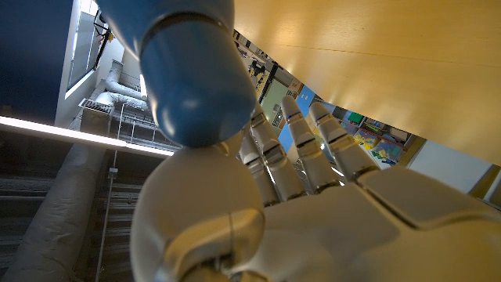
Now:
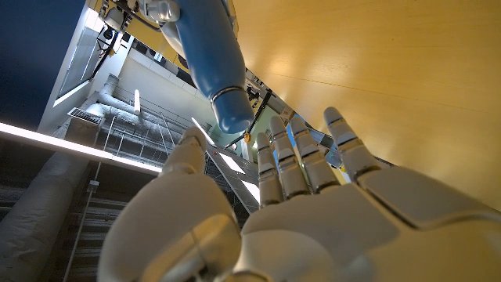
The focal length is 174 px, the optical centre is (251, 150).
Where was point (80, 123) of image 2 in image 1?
[91, 113]
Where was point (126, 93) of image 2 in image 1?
[131, 79]
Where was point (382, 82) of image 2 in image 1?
[405, 44]
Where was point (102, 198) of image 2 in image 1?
[122, 183]
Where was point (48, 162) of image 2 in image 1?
[69, 153]
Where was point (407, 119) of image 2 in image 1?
[433, 85]
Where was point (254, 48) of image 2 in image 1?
[255, 17]
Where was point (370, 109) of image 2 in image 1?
[389, 76]
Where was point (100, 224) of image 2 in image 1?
[124, 207]
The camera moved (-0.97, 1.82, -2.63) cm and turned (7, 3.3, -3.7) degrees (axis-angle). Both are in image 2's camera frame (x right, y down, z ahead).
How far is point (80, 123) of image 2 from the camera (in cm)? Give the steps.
Same point in image 1: (91, 113)
Lens distortion: small
Without the rotation = (91, 113) rotated by (-7, -3.3, 3.7) degrees = (78, 122)
Shift in x = 78 - 80 = -2 px, too small to triangulate
Depth ≈ 295.1 cm
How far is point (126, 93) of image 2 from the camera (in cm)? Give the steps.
Same point in image 1: (131, 79)
Lens distortion: small, but non-square pixels can throw off triangulation
Depth ≈ 634.7 cm
